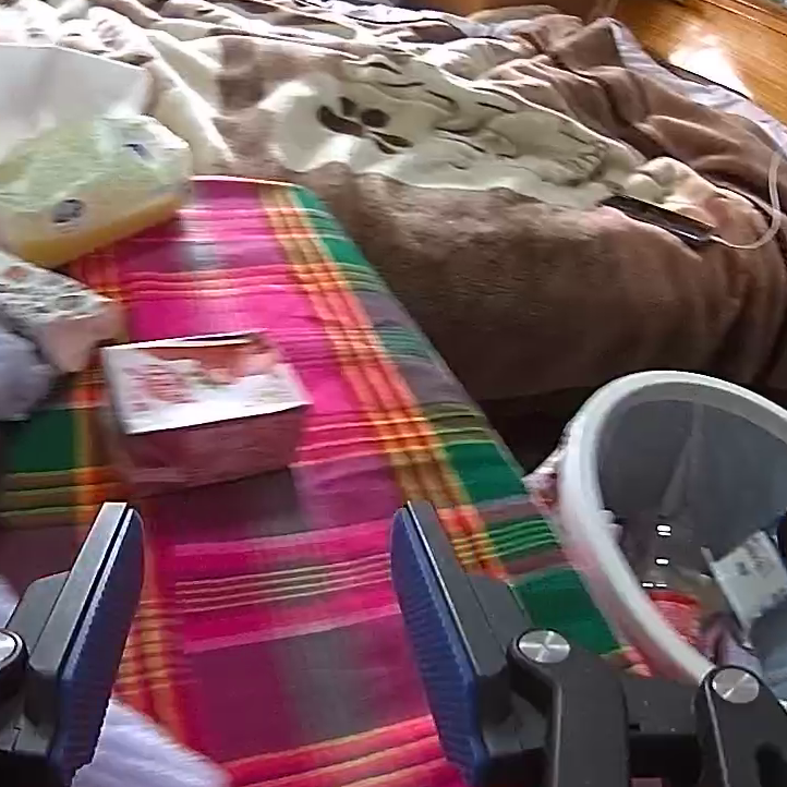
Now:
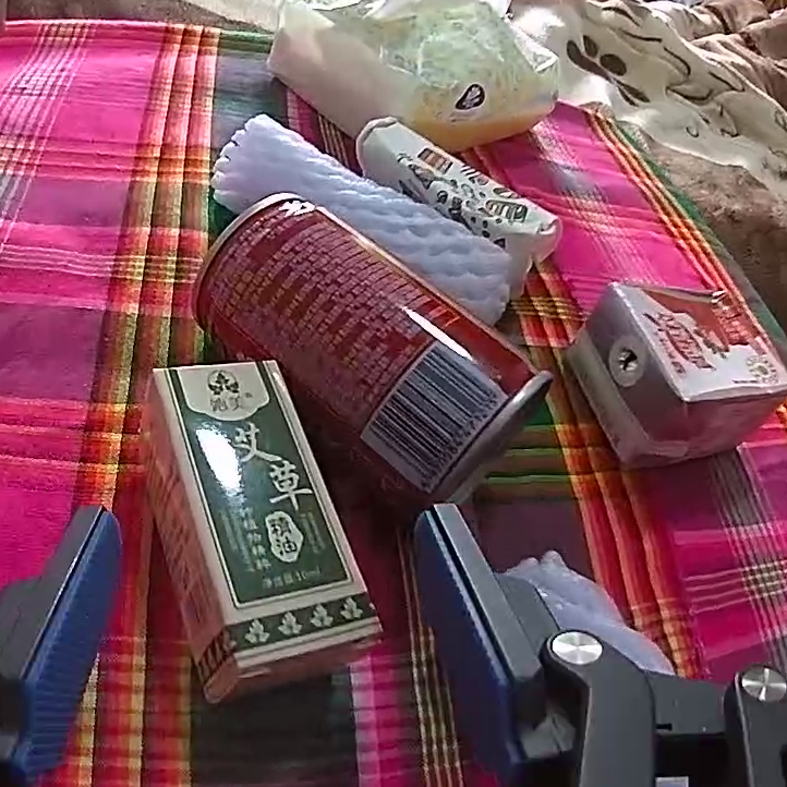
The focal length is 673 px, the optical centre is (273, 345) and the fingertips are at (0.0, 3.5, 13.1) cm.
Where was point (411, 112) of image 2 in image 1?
[17, 236]
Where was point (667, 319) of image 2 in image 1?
[153, 368]
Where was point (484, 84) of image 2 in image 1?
[81, 197]
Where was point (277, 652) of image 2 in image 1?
out of view
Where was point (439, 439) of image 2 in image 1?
out of view
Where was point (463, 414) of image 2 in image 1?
out of view
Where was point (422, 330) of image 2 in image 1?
out of view
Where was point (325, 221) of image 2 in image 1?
out of view
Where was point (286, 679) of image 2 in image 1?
out of view
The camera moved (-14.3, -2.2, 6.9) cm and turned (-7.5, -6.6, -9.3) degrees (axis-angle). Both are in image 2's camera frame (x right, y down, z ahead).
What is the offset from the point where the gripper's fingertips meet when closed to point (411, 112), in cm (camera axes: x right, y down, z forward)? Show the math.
In image 1: (17, 236)
Lens distortion: too large to triangulate
Depth by eye ≈ 26.9 cm
Right of the camera ≈ 5.8 cm
Down from the camera ≈ -9.9 cm
From the fingertips = (right, down, depth) - fingertips = (5.8, -9.9, 26.9) - (0.0, 3.5, 13.1) = (5.8, -13.4, 13.8) cm
Would closing now pinch that exact spot? no
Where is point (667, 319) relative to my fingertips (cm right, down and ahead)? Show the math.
In image 1: (153, 368)
Lens distortion: too large to triangulate
Depth by eye ≈ 19.3 cm
Right of the camera ≈ 12.9 cm
Down from the camera ≈ -0.8 cm
From the fingertips = (right, down, depth) - fingertips = (12.9, -0.8, 19.3) - (0.0, 3.5, 13.1) = (12.9, -4.3, 6.2) cm
Would closing now pinch that exact spot? no
